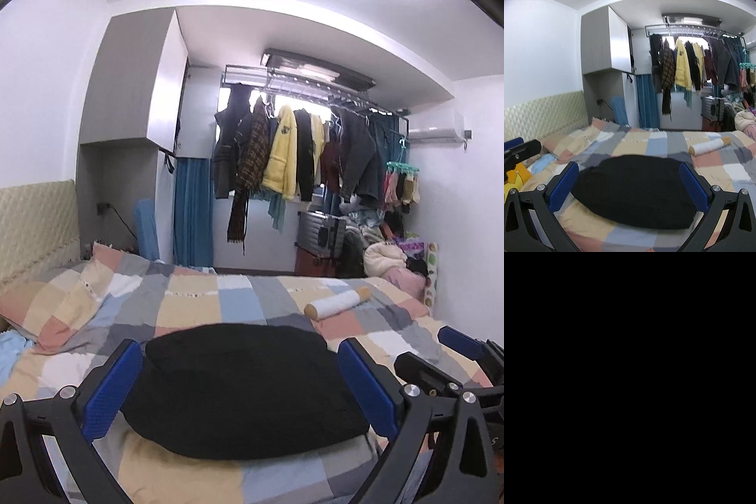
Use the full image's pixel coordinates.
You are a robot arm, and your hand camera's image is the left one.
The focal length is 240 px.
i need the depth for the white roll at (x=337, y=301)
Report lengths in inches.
36.9 inches
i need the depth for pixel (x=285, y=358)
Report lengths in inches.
18.2 inches
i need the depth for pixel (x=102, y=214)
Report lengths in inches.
59.3 inches
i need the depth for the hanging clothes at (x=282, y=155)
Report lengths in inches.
59.3 inches
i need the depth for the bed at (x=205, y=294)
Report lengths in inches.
40.2 inches
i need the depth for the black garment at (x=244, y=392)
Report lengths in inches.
14.0 inches
